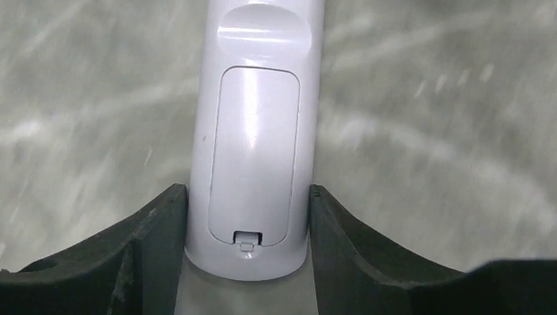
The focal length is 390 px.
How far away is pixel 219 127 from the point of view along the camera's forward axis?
13.5 centimetres

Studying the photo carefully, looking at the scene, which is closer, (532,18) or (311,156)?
(311,156)

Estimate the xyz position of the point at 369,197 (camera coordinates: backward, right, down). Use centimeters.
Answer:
(-15.9, 3.6, 1.6)

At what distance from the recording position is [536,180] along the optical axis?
16.5 cm

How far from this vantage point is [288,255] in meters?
0.140

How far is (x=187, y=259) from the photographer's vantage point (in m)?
0.152

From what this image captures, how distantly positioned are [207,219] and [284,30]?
0.238ft

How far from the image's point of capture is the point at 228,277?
0.137 m

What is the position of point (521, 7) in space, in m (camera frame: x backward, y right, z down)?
(-0.167, 0.103, -0.064)

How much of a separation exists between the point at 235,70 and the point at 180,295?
0.090 metres

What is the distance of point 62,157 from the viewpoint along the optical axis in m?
0.150

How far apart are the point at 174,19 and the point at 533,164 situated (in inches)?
6.29

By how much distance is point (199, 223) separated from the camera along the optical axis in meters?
0.138

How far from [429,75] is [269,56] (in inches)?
2.76

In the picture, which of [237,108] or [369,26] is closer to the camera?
[237,108]

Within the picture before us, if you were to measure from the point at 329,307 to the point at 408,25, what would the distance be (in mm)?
117

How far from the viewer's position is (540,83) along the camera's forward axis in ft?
0.546

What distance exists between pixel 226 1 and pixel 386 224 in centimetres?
10.6

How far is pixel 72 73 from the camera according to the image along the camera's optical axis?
0.151 metres

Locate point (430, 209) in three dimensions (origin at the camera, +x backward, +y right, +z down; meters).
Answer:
(-0.161, 0.061, 0.021)
